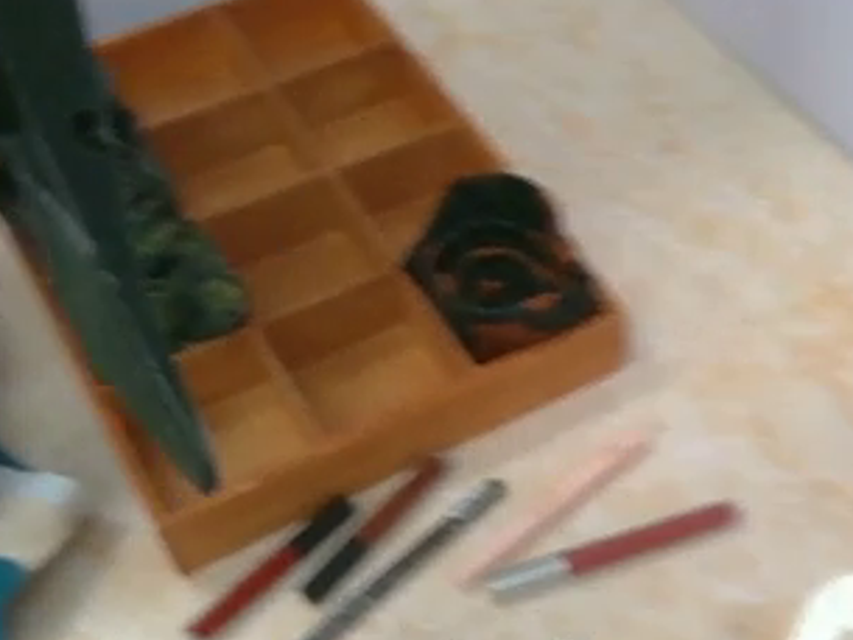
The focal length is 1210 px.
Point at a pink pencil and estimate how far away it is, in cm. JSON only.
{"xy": [625, 448], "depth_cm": 64.4}
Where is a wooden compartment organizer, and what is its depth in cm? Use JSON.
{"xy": [311, 135], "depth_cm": 74.2}
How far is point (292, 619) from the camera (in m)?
0.590
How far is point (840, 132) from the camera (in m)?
0.769
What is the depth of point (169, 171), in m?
0.712
